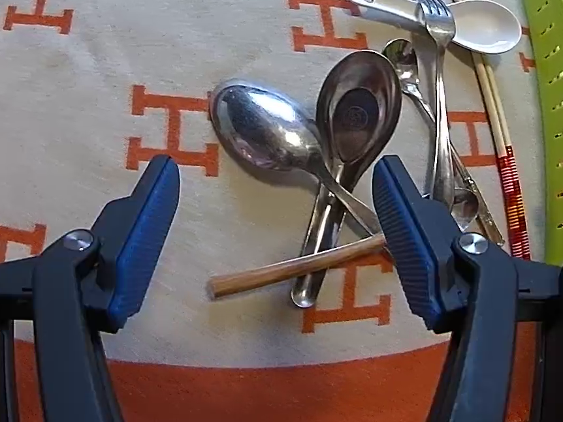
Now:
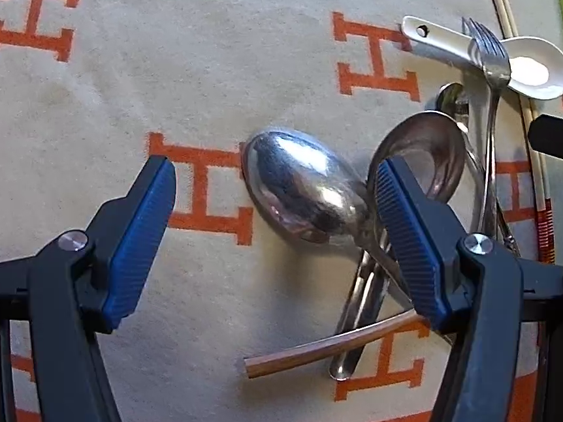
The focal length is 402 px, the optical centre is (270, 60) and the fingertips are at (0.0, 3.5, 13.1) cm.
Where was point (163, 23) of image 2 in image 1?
[145, 1]
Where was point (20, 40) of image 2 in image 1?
[30, 20]
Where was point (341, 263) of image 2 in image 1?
[299, 193]
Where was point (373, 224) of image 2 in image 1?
[324, 155]
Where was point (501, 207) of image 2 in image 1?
[457, 151]
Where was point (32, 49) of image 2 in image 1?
[40, 26]
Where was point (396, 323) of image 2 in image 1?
[356, 250]
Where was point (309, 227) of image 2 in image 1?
[276, 165]
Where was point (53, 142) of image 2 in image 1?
[54, 95]
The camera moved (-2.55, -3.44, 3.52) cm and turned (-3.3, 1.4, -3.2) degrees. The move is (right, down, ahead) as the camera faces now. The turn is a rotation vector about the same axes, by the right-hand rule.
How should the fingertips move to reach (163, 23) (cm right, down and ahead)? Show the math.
In image 1: (145, 1)
Lens distortion: small
With the camera's turn undone = (145, 1) rotated by (3.3, -1.4, 3.2) degrees = (137, -31)
Parallax in y = -31 - 23 = -54 px
Pixels from centre = -31 - 60 = -91 px
Depth = (focal length * move down - pixels from centre * move ahead) / parallax = (402 * (-3.44) - (-91) * 3.52) / (-54) = (-1382.88 - (-320.32)) / (-54) = -1062.56 / (-54) = 19.7 cm
Right of the camera ~ -5.4 cm
Down from the camera ~ -1.9 cm
From the fingertips = (right, down, depth) - fingertips = (-5.4, -1.9, 19.7) - (0.0, 3.5, 13.1) = (-5.4, -5.4, 6.6) cm
Between the fingers? no
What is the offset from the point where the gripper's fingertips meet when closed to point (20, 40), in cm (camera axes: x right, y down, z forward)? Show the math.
In image 1: (30, 20)
Lens distortion: too large to triangulate
Estimated depth ~ 16.8 cm
Right of the camera ~ -12.2 cm
Down from the camera ~ -0.9 cm
From the fingertips = (right, down, depth) - fingertips = (-12.2, -0.9, 16.8) - (0.0, 3.5, 13.1) = (-12.2, -4.4, 3.7) cm
Between the fingers? no
